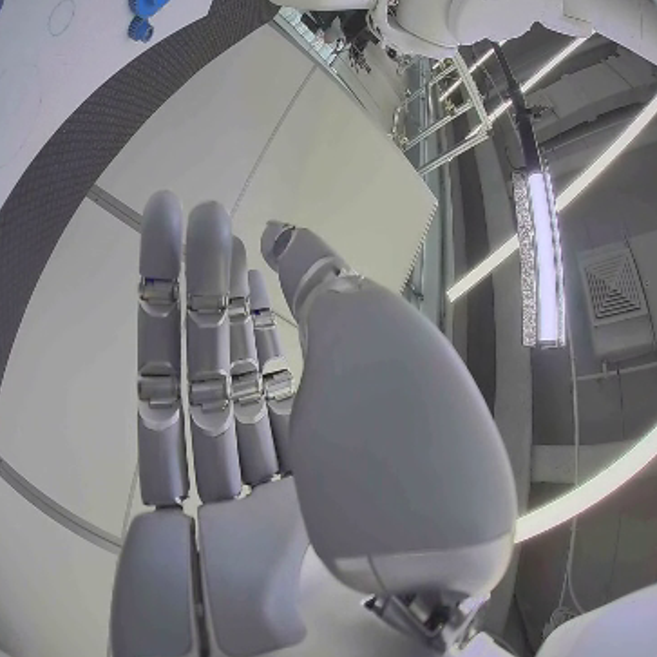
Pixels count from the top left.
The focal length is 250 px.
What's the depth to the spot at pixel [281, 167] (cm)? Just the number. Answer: 107.1
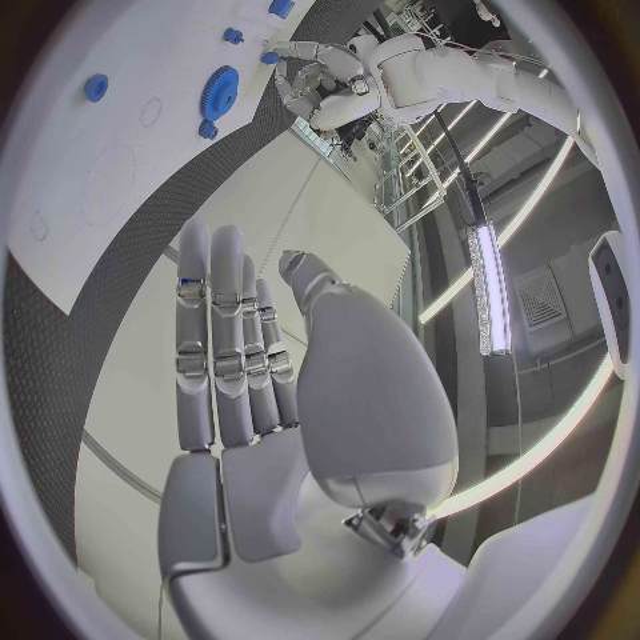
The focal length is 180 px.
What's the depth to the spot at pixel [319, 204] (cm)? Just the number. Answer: 114.7
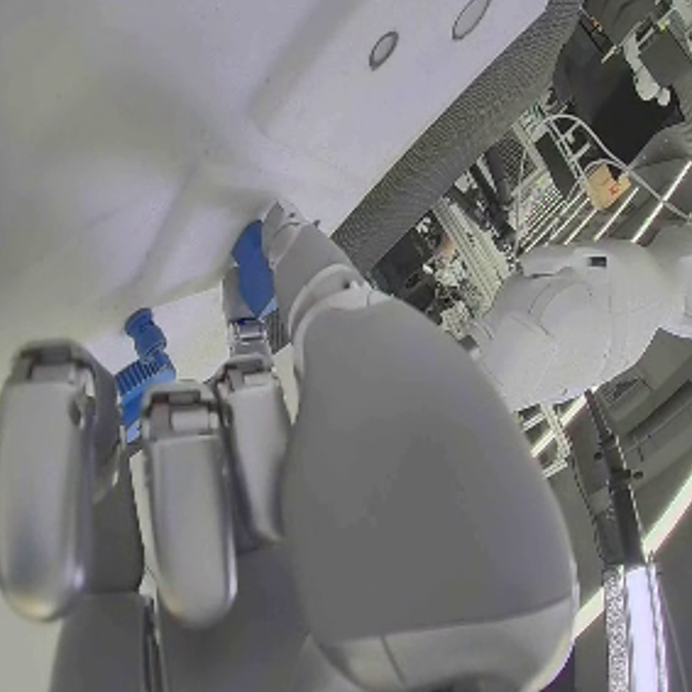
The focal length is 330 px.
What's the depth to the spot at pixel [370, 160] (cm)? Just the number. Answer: 17.7
